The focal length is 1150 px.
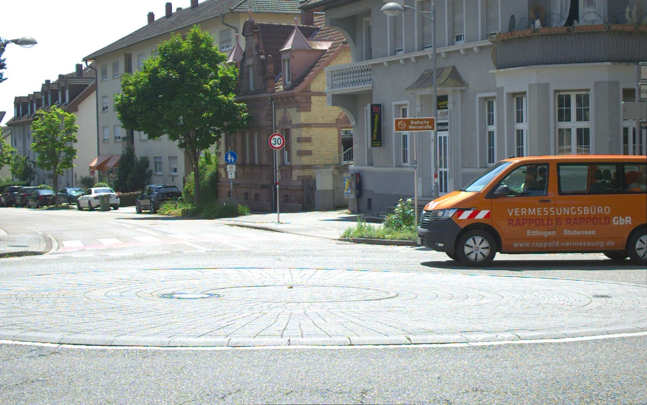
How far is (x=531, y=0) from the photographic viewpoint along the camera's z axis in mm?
34180

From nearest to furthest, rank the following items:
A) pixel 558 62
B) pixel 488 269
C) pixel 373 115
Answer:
pixel 488 269 < pixel 558 62 < pixel 373 115

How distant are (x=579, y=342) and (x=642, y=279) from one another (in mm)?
8085

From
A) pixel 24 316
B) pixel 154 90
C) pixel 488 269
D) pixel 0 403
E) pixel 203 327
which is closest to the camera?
pixel 0 403

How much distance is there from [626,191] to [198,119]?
36331 millimetres

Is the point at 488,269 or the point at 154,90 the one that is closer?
the point at 488,269

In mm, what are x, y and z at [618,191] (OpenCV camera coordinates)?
(5309, -129, 20646)

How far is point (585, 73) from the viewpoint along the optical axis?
3205cm

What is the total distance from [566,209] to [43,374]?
43.8 ft

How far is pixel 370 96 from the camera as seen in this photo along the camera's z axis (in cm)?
4643

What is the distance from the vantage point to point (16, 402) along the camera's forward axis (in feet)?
24.3

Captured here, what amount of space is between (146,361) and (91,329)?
1.89 meters

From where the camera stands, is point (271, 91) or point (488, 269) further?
point (271, 91)

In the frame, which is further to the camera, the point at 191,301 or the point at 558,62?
the point at 558,62

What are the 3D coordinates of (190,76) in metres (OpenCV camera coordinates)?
(-6.24, -5.77, 55.15)

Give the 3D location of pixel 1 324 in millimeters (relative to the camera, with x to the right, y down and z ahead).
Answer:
(-2981, 1169, 10750)

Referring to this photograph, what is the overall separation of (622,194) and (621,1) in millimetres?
14681

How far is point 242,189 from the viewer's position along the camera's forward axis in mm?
61096

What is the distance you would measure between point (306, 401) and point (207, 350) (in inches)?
80.1

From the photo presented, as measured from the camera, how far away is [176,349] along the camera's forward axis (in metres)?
9.24

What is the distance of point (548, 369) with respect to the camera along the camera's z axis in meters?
8.44

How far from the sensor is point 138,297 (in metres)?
13.6

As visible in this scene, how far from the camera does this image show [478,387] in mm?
7810
